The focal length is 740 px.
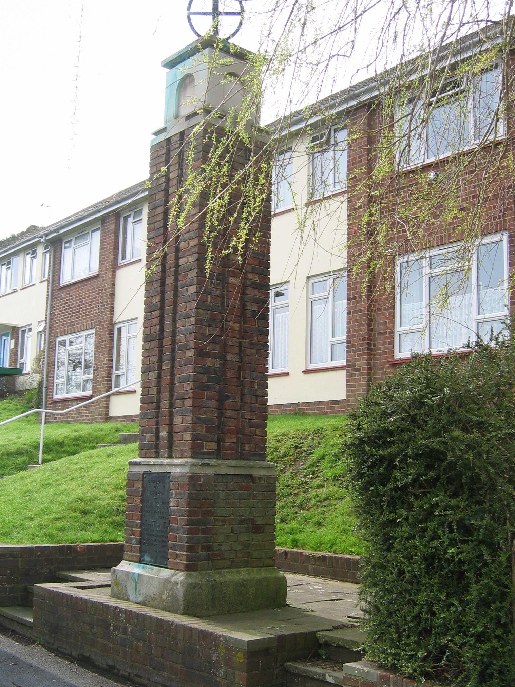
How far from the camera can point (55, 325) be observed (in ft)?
79.4

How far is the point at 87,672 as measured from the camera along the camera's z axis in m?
6.46

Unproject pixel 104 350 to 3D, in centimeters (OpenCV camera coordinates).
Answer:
(-445, 20, 2153)

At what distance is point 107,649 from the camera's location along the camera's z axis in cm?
642

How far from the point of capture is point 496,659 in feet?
13.1

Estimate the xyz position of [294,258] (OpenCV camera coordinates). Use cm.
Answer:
(81, -185, 1618)

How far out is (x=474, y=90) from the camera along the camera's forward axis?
5326 mm

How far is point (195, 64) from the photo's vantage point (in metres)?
7.18

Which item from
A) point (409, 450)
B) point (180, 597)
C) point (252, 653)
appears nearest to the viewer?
point (409, 450)

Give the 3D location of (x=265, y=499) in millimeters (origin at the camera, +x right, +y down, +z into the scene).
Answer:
(71, 1450, 6898)

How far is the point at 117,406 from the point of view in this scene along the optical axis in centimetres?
2097

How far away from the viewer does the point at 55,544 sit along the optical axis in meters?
8.98

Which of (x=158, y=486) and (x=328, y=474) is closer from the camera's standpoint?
(x=158, y=486)

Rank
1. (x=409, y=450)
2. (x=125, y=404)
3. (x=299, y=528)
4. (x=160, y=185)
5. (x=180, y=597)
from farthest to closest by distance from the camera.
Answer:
1. (x=125, y=404)
2. (x=299, y=528)
3. (x=160, y=185)
4. (x=180, y=597)
5. (x=409, y=450)

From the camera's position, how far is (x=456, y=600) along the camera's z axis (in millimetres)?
4063

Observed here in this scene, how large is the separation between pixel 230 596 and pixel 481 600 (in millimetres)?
2848

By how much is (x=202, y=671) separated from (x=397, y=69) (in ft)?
14.6

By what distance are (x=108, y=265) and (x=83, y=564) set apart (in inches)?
559

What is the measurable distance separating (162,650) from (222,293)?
312cm

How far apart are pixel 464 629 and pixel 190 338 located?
3.53 meters

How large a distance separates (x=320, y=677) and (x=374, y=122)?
11600 millimetres

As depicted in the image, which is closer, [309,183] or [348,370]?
[309,183]

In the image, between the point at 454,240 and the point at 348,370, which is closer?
the point at 454,240
